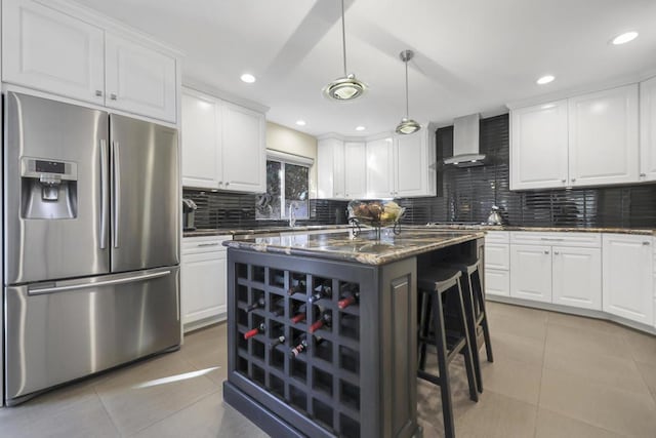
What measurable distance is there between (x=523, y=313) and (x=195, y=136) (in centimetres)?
399

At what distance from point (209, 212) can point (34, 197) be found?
5.96 feet

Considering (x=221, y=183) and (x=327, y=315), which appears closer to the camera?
(x=327, y=315)

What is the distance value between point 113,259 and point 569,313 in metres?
4.30

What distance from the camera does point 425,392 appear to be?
1.71 metres

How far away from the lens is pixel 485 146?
4070 mm

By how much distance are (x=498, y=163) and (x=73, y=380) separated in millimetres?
4894

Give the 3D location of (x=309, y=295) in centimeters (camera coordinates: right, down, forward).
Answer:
(-8, 33, 122)

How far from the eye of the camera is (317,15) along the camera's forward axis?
6.47ft

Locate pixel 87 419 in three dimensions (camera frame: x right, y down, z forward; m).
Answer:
(-1.27, 1.06, 1.50)

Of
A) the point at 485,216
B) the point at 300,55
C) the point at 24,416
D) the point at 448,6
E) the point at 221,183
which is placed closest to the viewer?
the point at 24,416

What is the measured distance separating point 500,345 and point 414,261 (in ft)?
5.71

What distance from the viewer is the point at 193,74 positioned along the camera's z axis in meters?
2.77

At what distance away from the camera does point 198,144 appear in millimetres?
2965

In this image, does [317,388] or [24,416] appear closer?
[317,388]

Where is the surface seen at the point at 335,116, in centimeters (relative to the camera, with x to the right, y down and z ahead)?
(11, -143, 395)

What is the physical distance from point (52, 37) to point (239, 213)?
2.35 m

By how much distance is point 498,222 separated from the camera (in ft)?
12.2

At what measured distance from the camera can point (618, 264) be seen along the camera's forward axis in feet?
9.00

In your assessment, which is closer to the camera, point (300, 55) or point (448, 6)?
point (448, 6)

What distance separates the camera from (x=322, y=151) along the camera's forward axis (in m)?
4.87

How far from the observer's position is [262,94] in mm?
3252

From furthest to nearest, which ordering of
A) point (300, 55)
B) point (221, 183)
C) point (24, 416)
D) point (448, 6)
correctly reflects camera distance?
1. point (221, 183)
2. point (300, 55)
3. point (448, 6)
4. point (24, 416)
